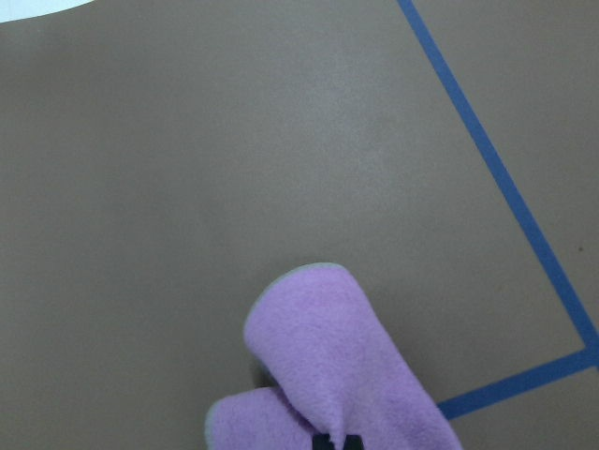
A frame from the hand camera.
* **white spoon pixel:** can't see any white spoon
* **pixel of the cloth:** <327, 367>
